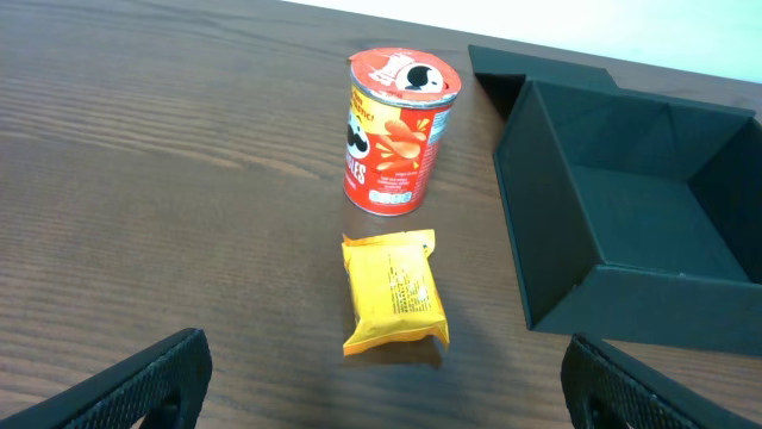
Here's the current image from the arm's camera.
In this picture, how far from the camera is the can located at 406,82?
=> The depth is 24 centimeters.
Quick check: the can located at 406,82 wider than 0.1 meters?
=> No
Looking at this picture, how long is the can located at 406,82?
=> About 12 centimeters, I think.
